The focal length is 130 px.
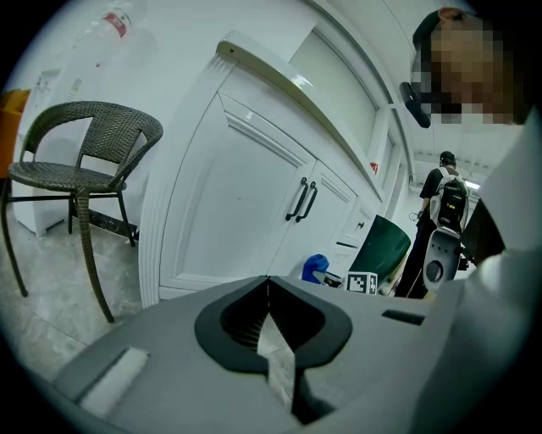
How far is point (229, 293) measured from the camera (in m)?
0.08

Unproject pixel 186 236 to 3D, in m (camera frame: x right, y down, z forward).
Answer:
(-0.172, 0.047, 0.240)

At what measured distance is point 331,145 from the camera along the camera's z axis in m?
0.34

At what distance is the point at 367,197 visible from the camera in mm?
533

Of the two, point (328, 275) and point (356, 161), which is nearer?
point (328, 275)

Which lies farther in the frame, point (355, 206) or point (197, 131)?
point (355, 206)

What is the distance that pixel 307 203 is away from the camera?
1.170ft

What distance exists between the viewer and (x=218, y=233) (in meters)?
0.27

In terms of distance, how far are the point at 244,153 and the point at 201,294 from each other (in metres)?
0.25

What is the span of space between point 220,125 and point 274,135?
11.6 cm

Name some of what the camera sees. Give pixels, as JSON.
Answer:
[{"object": "wicker chair", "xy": [80, 161]}]

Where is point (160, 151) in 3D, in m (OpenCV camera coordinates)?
(-0.189, -0.111, 0.170)

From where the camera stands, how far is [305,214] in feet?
1.15

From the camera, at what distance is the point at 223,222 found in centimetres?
27.0

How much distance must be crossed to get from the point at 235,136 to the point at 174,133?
4.45 inches

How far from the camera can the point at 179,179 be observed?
20.2 cm

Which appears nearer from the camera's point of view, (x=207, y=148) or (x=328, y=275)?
(x=207, y=148)

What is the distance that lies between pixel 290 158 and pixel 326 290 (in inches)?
11.29
